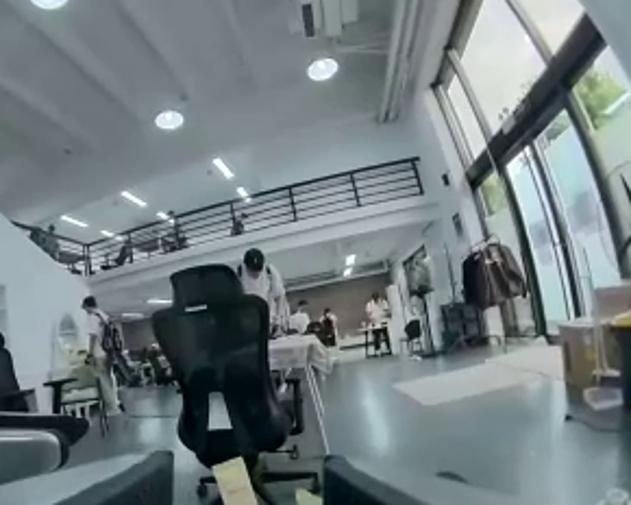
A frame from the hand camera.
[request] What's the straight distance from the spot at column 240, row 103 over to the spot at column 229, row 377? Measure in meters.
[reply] 6.399
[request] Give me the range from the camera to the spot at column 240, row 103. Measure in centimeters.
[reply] 640.9
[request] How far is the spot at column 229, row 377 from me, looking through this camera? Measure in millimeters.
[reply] 1200
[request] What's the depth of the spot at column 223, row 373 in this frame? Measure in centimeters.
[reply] 120.0
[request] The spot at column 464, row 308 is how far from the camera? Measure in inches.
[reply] 195.4
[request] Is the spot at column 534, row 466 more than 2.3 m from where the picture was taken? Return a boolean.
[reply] false
